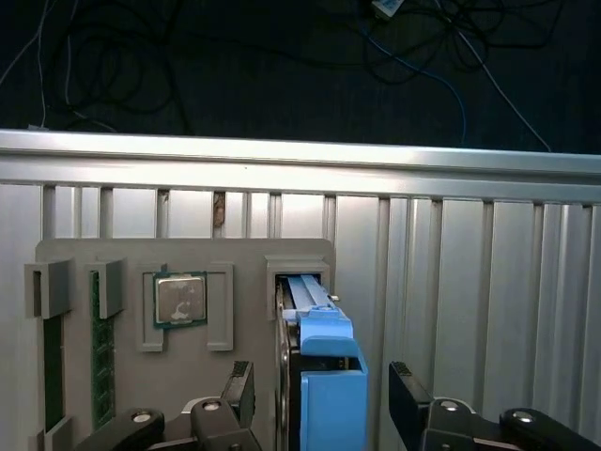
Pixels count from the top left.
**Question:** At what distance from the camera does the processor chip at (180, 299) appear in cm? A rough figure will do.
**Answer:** 25cm

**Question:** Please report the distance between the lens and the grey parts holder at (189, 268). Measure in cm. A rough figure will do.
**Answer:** 26cm

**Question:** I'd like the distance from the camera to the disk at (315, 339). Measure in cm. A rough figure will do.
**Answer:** 11cm

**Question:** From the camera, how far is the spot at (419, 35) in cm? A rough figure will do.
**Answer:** 108cm

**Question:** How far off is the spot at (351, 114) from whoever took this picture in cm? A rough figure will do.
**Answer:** 109cm

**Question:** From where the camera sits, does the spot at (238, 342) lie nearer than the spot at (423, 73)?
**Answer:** Yes

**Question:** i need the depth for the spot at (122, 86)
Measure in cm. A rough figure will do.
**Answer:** 106cm

